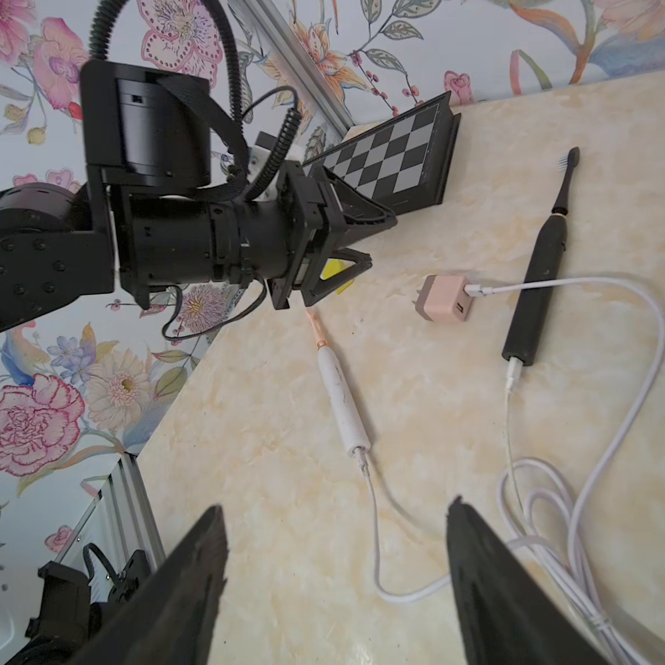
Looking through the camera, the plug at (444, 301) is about 359 mm away.
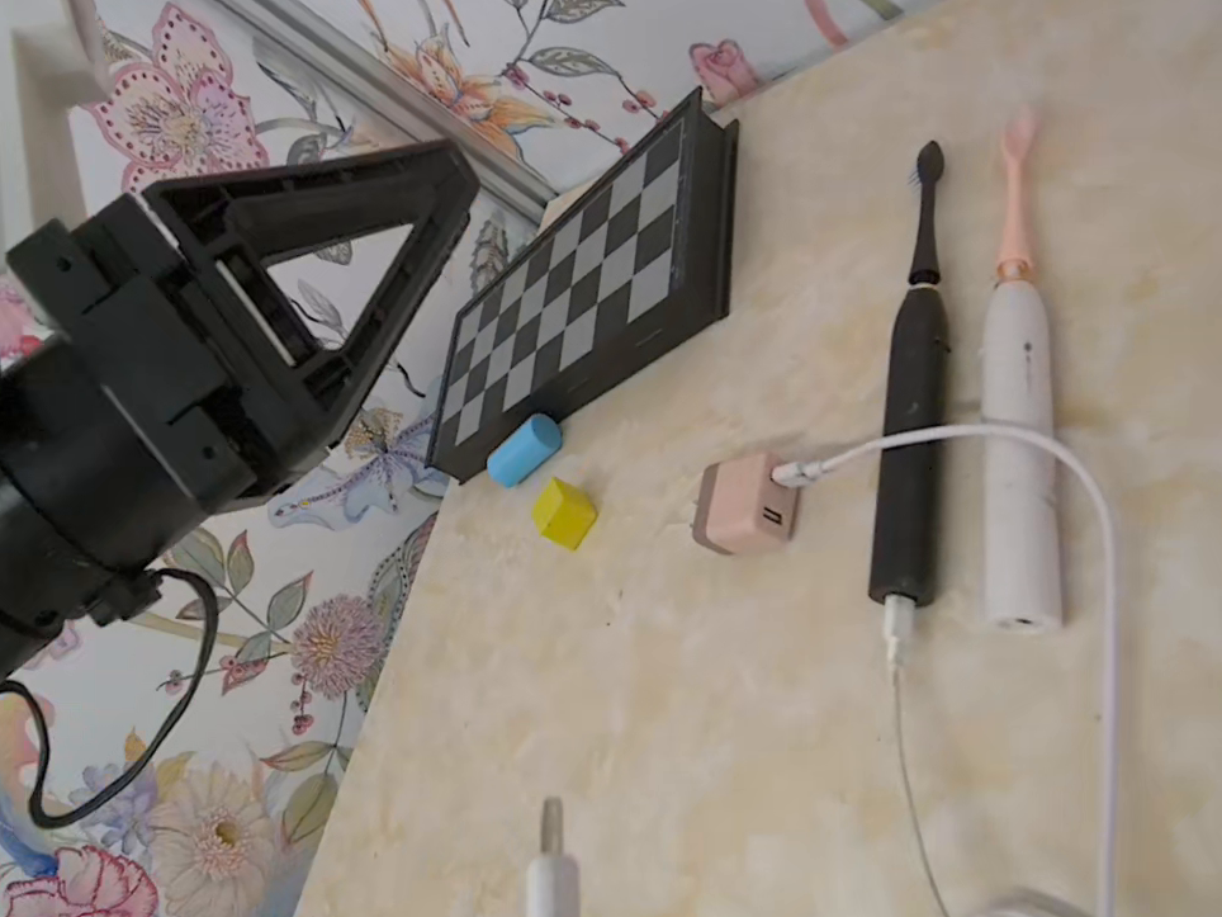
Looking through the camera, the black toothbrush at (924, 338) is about 363 mm away.
